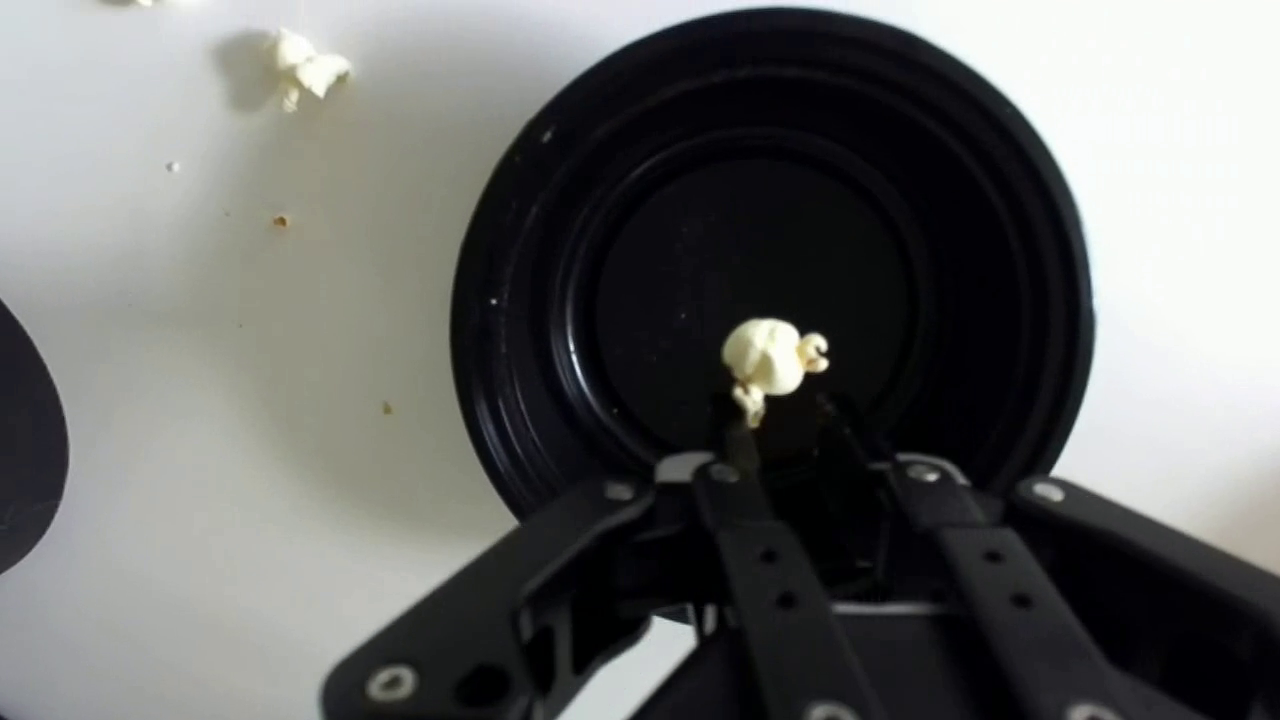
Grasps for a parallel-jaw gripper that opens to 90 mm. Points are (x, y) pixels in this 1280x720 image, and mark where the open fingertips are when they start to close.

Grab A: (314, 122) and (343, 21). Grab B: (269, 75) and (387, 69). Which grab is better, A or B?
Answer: A

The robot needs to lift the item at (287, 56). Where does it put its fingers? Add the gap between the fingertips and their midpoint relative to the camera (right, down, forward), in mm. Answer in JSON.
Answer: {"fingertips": [[305, 133], [337, 2]], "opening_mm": 43, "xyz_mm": [-105, -95, 238]}

